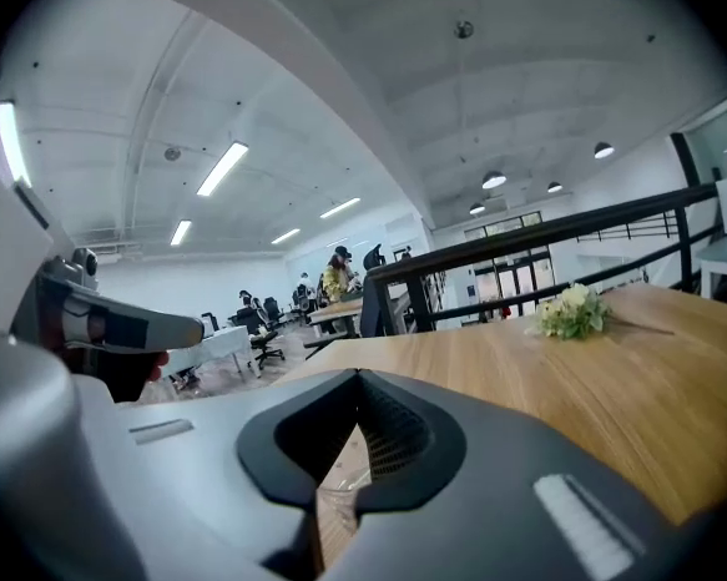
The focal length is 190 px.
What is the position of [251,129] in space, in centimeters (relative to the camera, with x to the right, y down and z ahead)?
(-178.9, -255.3, 213.7)

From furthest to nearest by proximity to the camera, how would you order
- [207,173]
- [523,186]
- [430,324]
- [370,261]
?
[523,186] > [207,173] > [370,261] > [430,324]

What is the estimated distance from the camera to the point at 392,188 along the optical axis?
5.18 metres

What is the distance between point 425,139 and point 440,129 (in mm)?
402

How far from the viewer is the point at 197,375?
2.92m

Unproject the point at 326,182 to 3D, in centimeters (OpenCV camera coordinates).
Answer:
(-101.0, -290.8, 459.2)

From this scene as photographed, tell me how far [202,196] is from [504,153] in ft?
26.07

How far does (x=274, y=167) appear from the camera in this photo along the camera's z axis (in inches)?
132.29

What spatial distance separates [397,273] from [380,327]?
517 mm

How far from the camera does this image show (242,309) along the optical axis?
124.15 inches

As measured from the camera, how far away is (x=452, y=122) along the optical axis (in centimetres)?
286.8

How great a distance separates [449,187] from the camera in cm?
560.4

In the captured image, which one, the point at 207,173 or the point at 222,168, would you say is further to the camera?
the point at 207,173

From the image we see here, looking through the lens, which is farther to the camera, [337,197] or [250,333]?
[337,197]

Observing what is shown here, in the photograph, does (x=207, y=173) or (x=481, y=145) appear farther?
(x=481, y=145)

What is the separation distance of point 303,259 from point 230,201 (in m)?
3.06

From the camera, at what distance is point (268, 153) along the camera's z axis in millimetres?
2884

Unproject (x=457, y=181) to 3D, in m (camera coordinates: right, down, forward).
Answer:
(3.073, -3.545, 5.254)

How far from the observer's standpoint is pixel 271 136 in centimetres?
247.7

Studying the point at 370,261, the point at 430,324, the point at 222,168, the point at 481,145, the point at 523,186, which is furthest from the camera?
the point at 523,186

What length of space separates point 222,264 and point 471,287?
9177 millimetres

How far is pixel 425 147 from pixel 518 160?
11.453ft

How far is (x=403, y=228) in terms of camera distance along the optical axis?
536.9 centimetres
